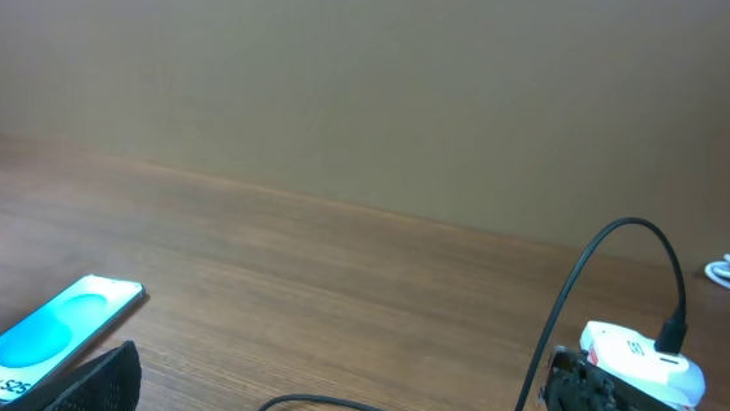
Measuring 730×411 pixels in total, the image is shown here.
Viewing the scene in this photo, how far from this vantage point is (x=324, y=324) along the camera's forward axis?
0.389 meters

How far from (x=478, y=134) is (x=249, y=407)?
43.7cm

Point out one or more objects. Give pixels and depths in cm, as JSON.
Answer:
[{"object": "phone", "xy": [44, 340], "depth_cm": 31.5}, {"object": "socket", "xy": [647, 359], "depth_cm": 31.1}]

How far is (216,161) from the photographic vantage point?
0.685 meters

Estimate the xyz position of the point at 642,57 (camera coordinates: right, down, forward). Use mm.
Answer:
(319, -170, 501)

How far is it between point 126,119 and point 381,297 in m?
0.550

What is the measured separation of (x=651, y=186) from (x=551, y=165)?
0.124m

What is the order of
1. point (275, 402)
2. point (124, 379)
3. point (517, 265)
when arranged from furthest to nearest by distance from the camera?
point (517, 265)
point (275, 402)
point (124, 379)

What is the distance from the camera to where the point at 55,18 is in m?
0.655

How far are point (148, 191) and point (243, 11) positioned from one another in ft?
0.965

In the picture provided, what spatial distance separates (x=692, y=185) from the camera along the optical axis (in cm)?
54.1

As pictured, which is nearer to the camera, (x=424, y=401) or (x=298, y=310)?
(x=424, y=401)

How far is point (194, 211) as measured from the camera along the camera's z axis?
22.40 inches

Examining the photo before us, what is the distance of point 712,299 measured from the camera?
1.695 feet

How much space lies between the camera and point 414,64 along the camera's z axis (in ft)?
1.838

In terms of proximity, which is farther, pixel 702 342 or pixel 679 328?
pixel 702 342

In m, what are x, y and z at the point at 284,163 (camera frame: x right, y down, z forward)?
(-0.127, -0.066, 0.658)

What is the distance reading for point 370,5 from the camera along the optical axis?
54.5cm
